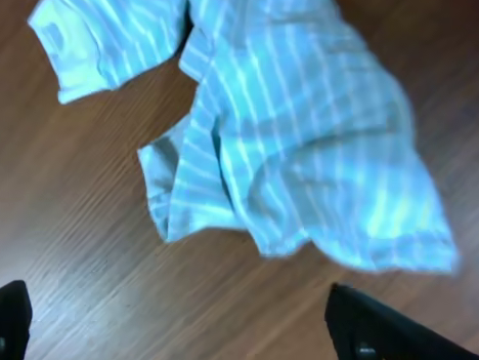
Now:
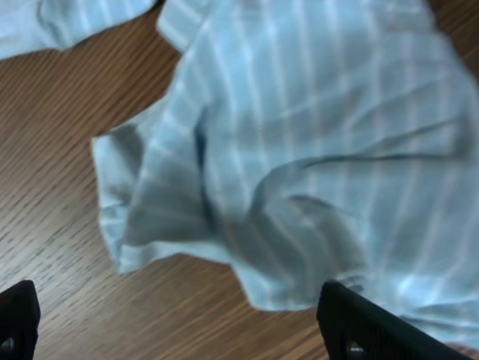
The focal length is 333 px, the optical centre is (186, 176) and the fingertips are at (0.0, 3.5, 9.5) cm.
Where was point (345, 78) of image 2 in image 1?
[307, 85]
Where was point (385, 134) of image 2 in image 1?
[340, 120]
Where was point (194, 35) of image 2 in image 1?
[205, 69]
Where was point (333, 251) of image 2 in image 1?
[316, 207]
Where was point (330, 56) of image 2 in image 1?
[295, 72]
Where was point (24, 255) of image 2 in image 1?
[91, 245]
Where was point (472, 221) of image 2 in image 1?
[407, 171]
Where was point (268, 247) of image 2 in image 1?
[268, 212]
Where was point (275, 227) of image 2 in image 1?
[274, 196]
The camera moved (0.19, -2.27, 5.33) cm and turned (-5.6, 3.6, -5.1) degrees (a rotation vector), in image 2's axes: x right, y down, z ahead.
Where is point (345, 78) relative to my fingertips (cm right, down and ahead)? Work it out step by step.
Same point in image 1: (307, 85)
Lens distortion: small
Corrected for the turn = (307, 85) rotated by (5.6, -3.6, 5.1) degrees = (296, 62)
Shift in x = 296 - 345 = -49 px
Pixels from centre = 296 - 186 = 110 px
Depth = (focal length × move right - pixels from centre × move ahead) / shift = (333 × 0.19 - 110 × 5.33) / (-49) = (63.27 - 586.3) / (-49) = -523.03 / (-49) = 10.7 cm
Right of the camera = (x - centre x) × depth / focal length = (345 - 186) × 10.7 / 333 = 5.1 cm
Down from the camera = (y - centre y) × depth / focal length = (78 - 176) × 10.7 / 333 = -3.1 cm
From the fingertips = (right, down, depth) - fingertips = (5.1, -3.1, 10.7) - (0.0, 3.5, 9.5) = (5.1, -6.6, 1.2) cm
Is that point where the fingertips would close? no
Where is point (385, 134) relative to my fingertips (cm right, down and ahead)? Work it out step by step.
Same point in image 1: (340, 120)
Lens distortion: small
Corrected for the turn = (340, 120) rotated by (5.6, -3.6, 5.1) degrees = (324, 101)
Shift in x = 324 - 385 = -61 px
Pixels from centre = 324 - 186 = 138 px
Depth = (focal length × move right - pixels from centre × move ahead) / shift = (333 × 0.19 - 138 × 5.33) / (-61) = (63.27 - 735.54) / (-61) = -672.27 / (-61) = 11.0 cm
Right of the camera = (x - centre x) × depth / focal length = (385 - 186) × 11.0 / 333 = 6.6 cm
Down from the camera = (y - centre y) × depth / focal length = (134 - 176) × 11.0 / 333 = -1.4 cm
From the fingertips = (right, down, depth) - fingertips = (6.6, -1.4, 11.0) - (0.0, 3.5, 9.5) = (6.6, -4.9, 1.5) cm
Is that point where the fingertips would close? no
